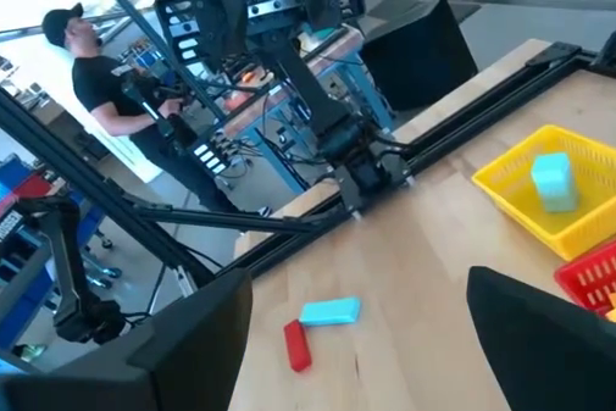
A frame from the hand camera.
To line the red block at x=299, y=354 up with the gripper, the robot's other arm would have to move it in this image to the right.
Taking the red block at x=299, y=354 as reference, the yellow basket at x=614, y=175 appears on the right side in the photo.
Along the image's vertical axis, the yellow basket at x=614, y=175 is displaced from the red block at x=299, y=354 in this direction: up.
